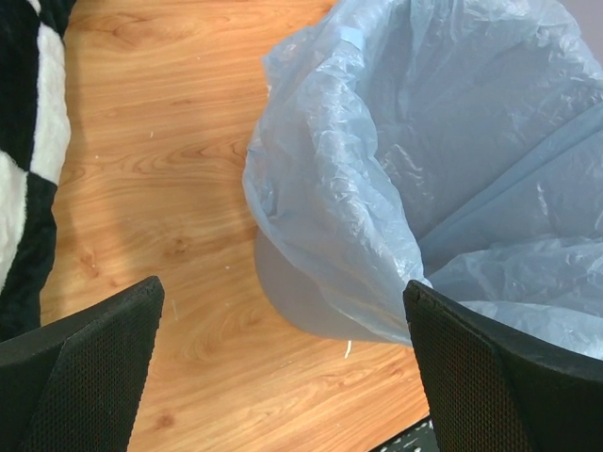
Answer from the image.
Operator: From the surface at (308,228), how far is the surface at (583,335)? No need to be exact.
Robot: Around 0.16m
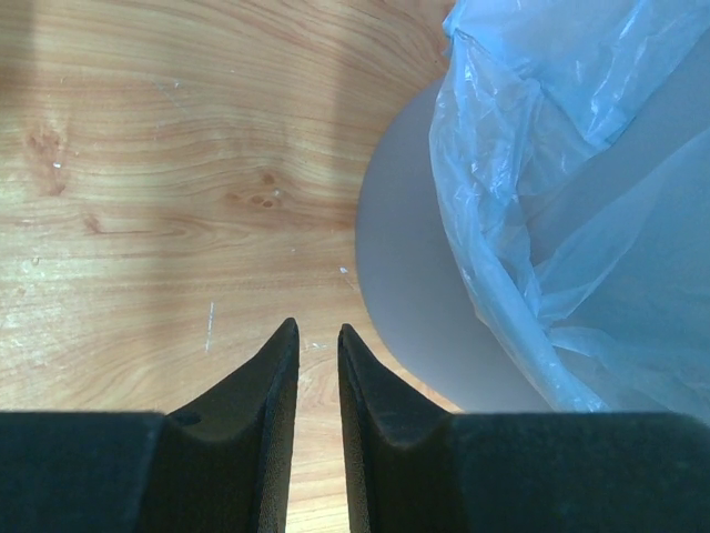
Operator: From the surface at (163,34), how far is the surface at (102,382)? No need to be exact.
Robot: Around 0.15m
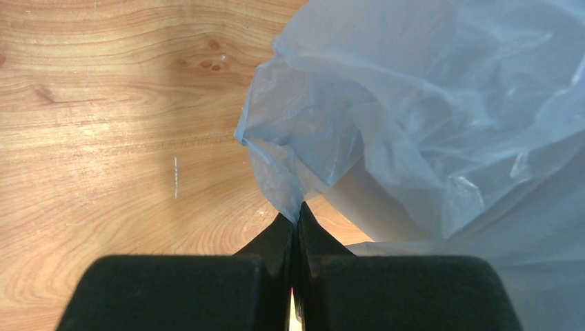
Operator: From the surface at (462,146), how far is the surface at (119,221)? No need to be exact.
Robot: Around 0.19m
